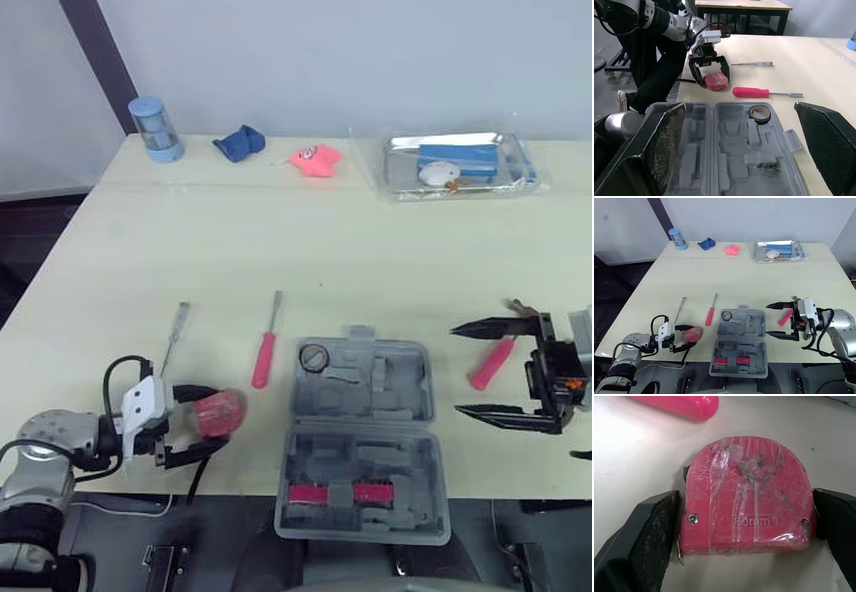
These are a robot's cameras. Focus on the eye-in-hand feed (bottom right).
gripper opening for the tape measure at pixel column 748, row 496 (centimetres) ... 5.5
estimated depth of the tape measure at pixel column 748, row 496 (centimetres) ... 8.5
